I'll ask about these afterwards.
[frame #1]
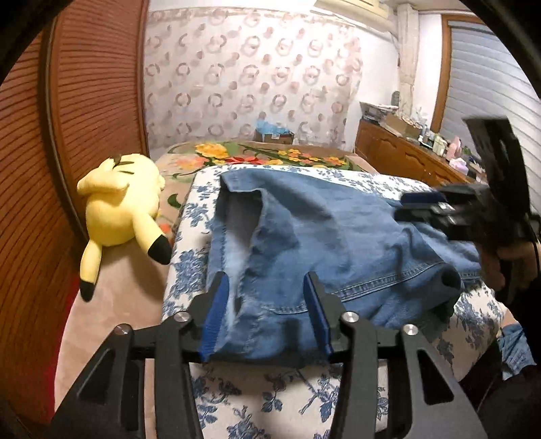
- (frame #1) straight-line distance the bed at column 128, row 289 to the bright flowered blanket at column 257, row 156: 42.2 in
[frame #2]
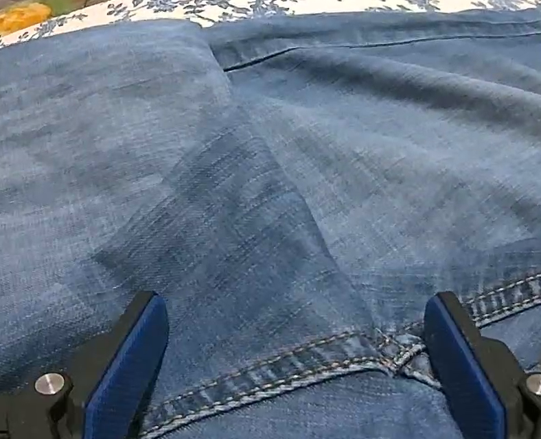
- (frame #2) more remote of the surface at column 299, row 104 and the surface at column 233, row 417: the surface at column 299, row 104
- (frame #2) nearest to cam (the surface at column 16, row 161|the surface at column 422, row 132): the surface at column 16, row 161
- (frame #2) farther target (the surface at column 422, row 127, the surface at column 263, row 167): the surface at column 422, row 127
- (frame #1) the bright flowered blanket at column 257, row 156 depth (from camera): 49.2 in
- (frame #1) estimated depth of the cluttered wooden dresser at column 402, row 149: 58.7 in
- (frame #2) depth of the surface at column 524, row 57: 9.4 in
